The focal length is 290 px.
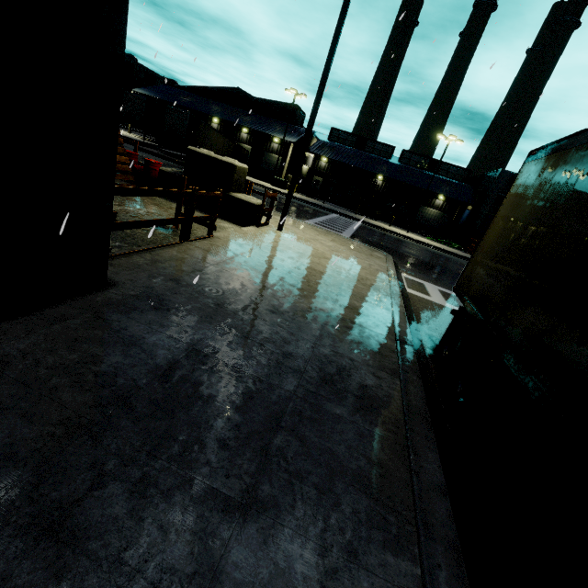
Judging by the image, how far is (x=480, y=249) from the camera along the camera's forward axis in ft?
18.9

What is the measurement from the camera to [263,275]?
6.22 meters

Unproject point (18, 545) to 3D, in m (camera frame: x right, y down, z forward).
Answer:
(-1.41, 1.28, 1.50)

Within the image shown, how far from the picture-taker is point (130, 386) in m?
2.61

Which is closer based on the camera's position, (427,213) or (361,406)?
(361,406)

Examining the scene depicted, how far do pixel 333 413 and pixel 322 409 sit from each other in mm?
123

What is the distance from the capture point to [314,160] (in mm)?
47375

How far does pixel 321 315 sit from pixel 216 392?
9.09 feet

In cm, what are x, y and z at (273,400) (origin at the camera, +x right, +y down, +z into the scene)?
(-21, 108, 299)

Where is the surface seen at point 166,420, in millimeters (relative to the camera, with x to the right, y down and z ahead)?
(-1043, 1036, 2410)

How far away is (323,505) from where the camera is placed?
2172 mm

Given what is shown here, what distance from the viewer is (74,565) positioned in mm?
1500

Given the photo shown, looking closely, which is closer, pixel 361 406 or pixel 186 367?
pixel 186 367

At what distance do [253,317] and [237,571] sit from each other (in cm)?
302

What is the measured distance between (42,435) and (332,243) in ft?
36.9

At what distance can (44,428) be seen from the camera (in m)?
2.06

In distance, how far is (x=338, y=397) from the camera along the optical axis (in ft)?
11.0

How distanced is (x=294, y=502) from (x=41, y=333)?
2.77 meters

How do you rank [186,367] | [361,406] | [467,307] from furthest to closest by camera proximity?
1. [467,307]
2. [361,406]
3. [186,367]

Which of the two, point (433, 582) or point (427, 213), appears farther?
point (427, 213)

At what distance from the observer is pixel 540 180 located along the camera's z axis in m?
4.49

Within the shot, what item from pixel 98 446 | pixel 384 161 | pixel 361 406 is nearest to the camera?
pixel 98 446

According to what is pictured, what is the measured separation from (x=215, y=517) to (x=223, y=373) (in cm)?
139
